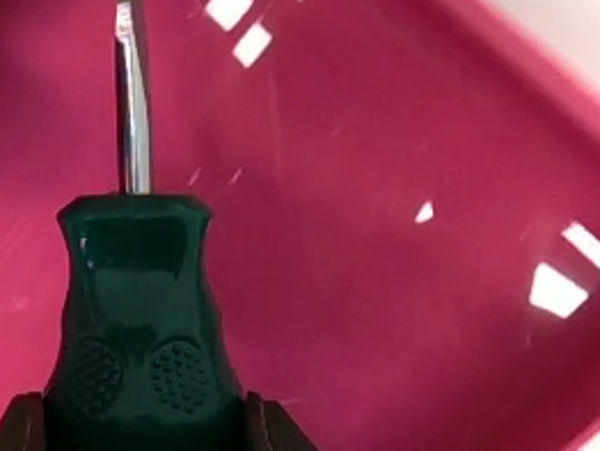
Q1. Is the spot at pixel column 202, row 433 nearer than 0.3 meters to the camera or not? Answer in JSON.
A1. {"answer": true}

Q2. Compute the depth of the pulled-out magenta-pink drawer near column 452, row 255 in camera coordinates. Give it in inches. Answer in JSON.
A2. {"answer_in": 7.4}

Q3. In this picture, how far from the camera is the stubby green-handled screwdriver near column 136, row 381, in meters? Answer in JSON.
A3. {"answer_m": 0.122}

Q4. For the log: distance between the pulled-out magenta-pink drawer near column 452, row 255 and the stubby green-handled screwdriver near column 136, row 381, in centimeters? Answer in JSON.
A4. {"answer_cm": 8.6}

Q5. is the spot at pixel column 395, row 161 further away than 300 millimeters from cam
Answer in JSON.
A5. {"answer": false}

